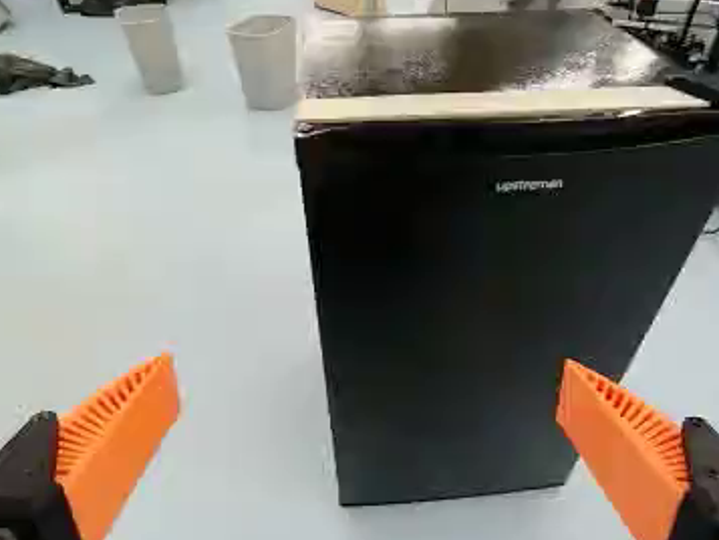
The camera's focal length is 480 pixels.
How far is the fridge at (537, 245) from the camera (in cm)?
56.1
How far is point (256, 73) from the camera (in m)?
2.27
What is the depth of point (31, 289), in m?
1.45
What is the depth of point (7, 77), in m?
2.65
